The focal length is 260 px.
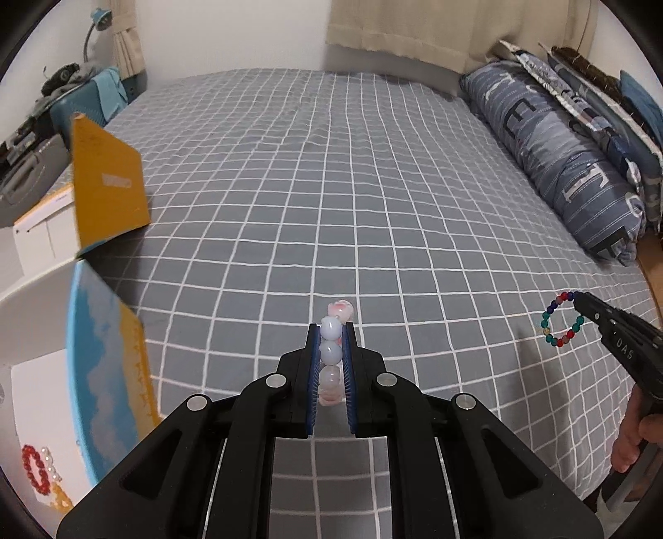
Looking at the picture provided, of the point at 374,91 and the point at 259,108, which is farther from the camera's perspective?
the point at 374,91

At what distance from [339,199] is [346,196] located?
13 millimetres

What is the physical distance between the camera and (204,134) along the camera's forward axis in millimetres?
513

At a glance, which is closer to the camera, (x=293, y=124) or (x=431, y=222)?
(x=431, y=222)

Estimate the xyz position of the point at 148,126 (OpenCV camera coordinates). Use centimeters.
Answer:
(-56.7, -45.5, 54.9)

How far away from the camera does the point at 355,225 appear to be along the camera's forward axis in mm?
349

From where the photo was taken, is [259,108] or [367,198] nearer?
[367,198]

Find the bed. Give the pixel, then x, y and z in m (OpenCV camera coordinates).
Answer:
[332,186], at (0.004, -0.142, 0.406)

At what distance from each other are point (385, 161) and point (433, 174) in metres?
0.109

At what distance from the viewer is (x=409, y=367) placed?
9.05 inches

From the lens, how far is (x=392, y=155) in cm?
51.1

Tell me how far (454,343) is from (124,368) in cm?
32.3

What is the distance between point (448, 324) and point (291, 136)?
0.500 meters

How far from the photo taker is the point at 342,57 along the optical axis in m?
0.750

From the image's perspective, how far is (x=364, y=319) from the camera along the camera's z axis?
0.257 m

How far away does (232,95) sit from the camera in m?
0.651

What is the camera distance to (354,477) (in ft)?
0.544

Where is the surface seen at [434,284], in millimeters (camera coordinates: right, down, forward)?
(129, 15, 296)
